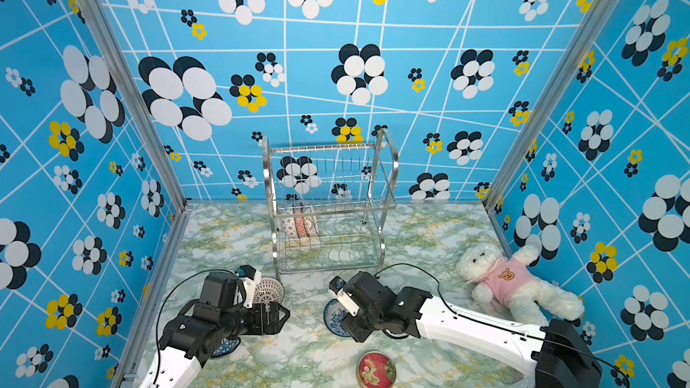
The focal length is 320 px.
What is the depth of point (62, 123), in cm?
69.7
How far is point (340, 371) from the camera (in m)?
0.842
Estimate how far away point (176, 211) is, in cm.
125.3
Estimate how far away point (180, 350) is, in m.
0.504
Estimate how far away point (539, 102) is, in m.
0.943
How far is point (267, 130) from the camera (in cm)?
104.7
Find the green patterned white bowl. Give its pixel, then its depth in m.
(288, 223), 0.988 m
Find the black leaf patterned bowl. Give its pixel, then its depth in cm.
(301, 232), 100.2 cm
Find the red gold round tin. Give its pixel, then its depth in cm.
(376, 372), 80.6 cm
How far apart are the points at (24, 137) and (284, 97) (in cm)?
61.7
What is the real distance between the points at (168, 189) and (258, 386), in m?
0.776
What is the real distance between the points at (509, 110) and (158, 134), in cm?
109.6
